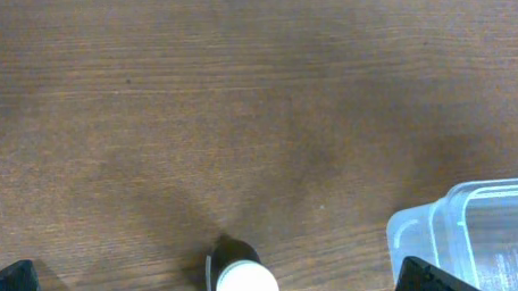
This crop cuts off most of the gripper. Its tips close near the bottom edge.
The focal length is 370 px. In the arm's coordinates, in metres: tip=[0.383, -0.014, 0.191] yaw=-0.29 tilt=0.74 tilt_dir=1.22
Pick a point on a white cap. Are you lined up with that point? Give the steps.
White cap: at (247, 289)
Spot straight below the gripper: (203, 264)
Gap right in the picture ~ 0.020 m
Gap up in the picture ~ -0.010 m
Picture right, in the arm's axes = (cos(yaw), sin(yaw)) = (cos(-0.29), sin(-0.29)) = (0.958, -0.286)
Picture up, in the arm's axes = (-sin(yaw), cos(yaw)) = (0.286, 0.958)
Move = gap right * picture right + gap up * picture up = 0.020 * (0.958, -0.286) + (-0.010) * (0.286, 0.958) = (0.016, -0.015) m
New position = tip + move = (0.383, -0.014) + (0.016, -0.015) = (0.399, -0.029) m
Distance to move = sqrt(0.016**2 + (-0.015)**2) = 0.022 m
Lined up (within 0.02 m)? 0.022 >= 0.02, so no
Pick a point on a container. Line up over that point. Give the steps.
Container: at (499, 233)
Spot straight below the gripper: (203, 264)
Gap right in the picture ~ 0.250 m
Gap up in the picture ~ 0.027 m
Picture right, in the arm's axes = (cos(yaw), sin(yaw)) = (cos(-0.29), sin(-0.29)) = (0.958, -0.286)
Picture up, in the arm's axes = (-sin(yaw), cos(yaw)) = (0.286, 0.958)
Move = gap right * picture right + gap up * picture up = 0.250 * (0.958, -0.286) + 0.027 * (0.286, 0.958) = (0.247, -0.046) m
New position = tip + move = (0.383, -0.014) + (0.247, -0.046) = (0.630, -0.060) m
Distance to move = sqrt(0.247**2 + (-0.046)**2) = 0.251 m
Lined up before the move (within 0.02 m)? 0.251 >= 0.02, so no
